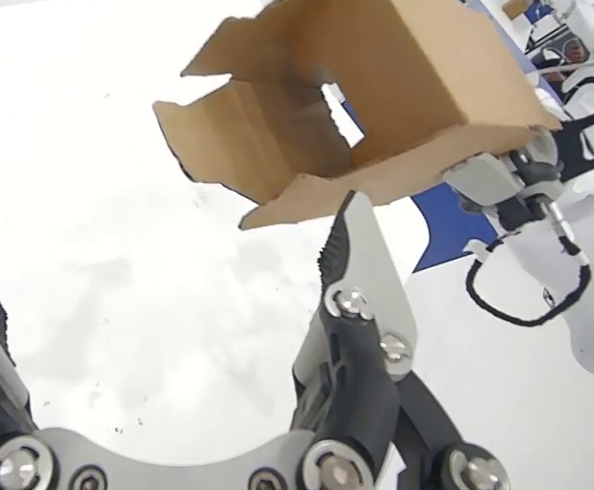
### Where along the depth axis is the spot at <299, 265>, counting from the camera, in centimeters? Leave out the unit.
57.1

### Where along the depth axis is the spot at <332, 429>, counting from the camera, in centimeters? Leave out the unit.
7.5

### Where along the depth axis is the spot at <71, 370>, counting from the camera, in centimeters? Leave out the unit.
33.5

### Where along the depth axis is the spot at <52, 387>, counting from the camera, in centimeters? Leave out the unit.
32.0

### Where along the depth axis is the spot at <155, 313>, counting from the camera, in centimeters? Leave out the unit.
40.8

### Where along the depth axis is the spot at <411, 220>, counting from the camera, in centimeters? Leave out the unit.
79.1

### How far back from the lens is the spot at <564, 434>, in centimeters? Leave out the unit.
272.0

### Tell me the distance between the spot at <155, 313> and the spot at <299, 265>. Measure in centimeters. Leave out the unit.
21.8

